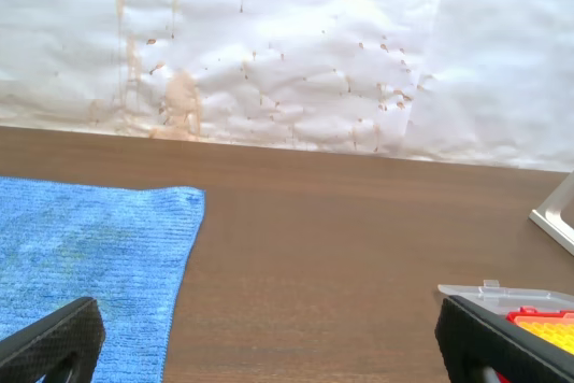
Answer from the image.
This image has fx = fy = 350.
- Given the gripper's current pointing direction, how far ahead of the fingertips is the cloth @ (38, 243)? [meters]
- About 0.206 meters.
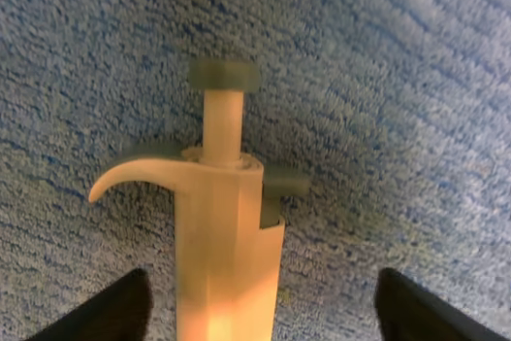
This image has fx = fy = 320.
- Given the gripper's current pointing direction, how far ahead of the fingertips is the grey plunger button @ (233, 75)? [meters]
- About 0.021 meters.
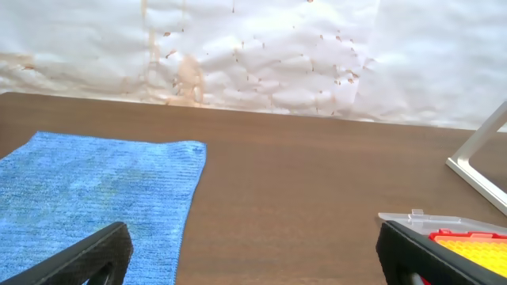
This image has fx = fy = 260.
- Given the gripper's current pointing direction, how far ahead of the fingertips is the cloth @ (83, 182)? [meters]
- About 0.206 meters.
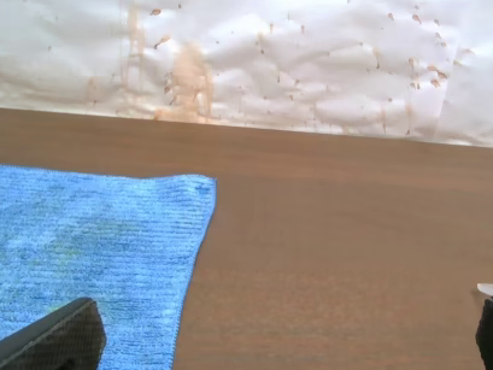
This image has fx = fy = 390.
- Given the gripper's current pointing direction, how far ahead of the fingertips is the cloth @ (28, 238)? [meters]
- About 0.206 meters.
